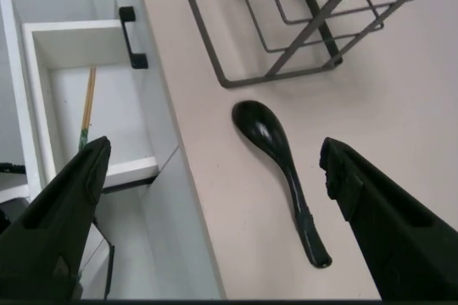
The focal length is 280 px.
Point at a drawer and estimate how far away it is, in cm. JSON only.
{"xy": [72, 43], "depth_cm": 57.7}
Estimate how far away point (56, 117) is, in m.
0.62
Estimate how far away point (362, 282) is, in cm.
25.5
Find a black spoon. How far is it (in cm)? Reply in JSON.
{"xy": [256, 122], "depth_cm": 24.5}
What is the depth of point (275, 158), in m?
0.24
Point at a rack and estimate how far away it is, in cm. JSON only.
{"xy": [322, 13], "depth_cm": 19.2}
